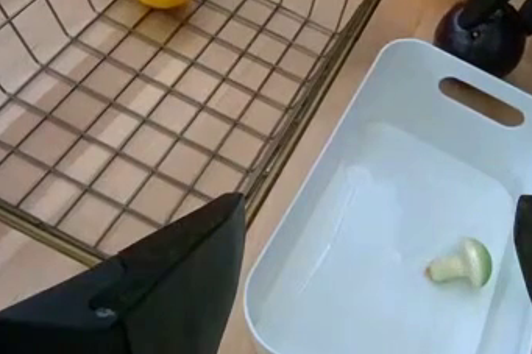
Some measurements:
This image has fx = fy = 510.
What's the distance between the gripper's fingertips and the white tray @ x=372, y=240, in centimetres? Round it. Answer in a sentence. The Euclidean distance from the gripper fingertips to the white tray @ x=372, y=240 is 21 centimetres.
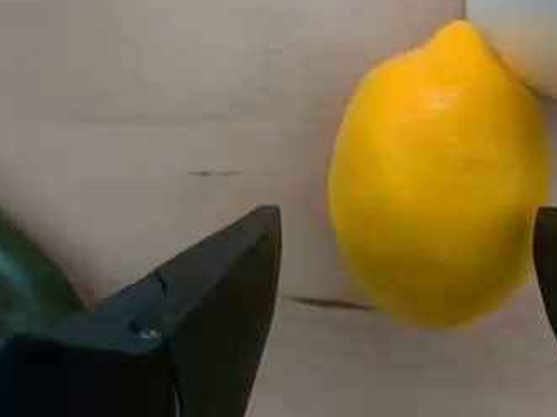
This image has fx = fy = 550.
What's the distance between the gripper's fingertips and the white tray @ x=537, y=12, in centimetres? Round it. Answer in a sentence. The Euclidean distance from the gripper fingertips to the white tray @ x=537, y=12 is 5 centimetres.
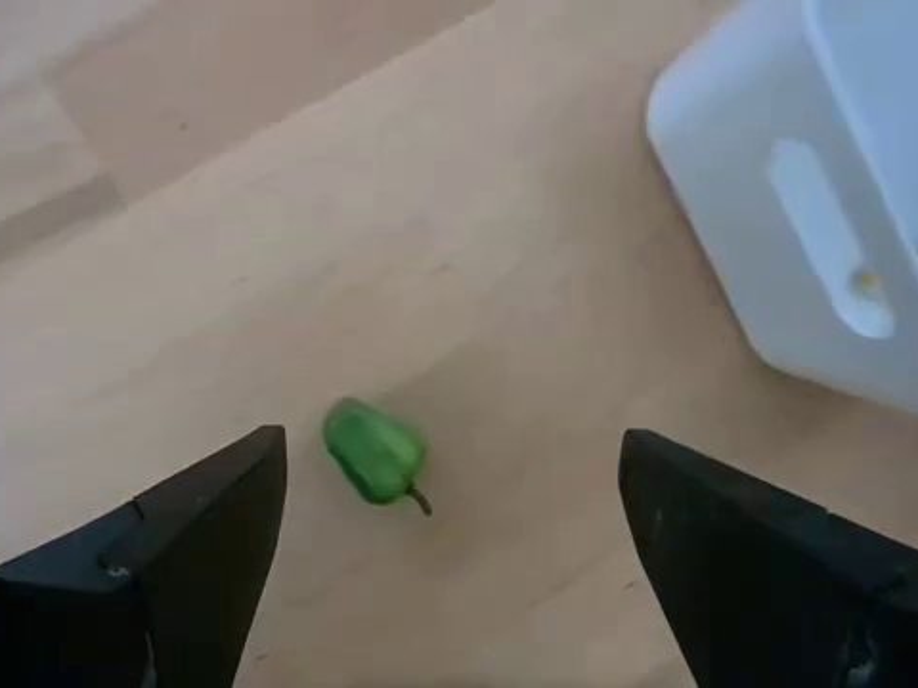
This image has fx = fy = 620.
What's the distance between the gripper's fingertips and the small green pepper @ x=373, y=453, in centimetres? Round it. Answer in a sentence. The Euclidean distance from the gripper fingertips to the small green pepper @ x=373, y=453 is 9 centimetres.
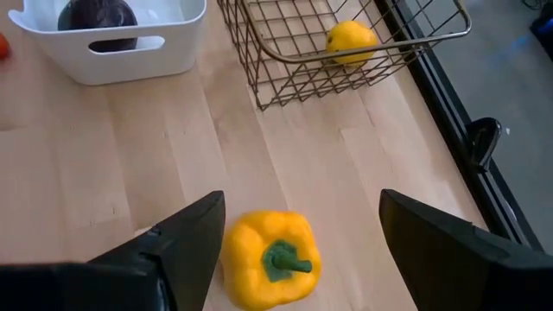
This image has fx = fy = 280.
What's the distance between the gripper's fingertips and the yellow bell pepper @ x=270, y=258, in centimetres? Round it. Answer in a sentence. The Euclidean distance from the gripper fingertips to the yellow bell pepper @ x=270, y=258 is 10 centimetres.
